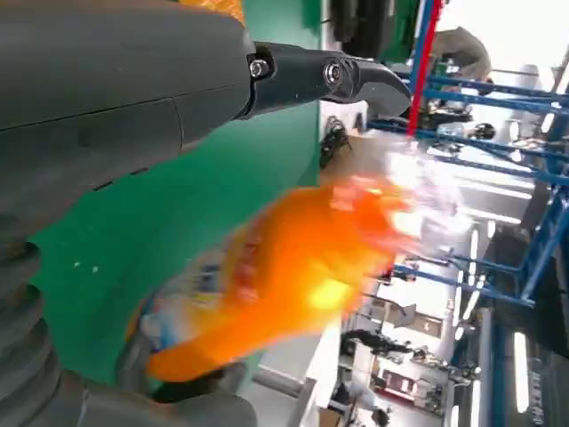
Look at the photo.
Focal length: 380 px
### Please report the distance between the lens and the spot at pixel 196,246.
Approx. 54cm

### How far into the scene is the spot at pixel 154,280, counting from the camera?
Approx. 47cm

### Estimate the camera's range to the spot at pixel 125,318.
Approx. 44cm

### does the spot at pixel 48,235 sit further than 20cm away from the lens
Yes

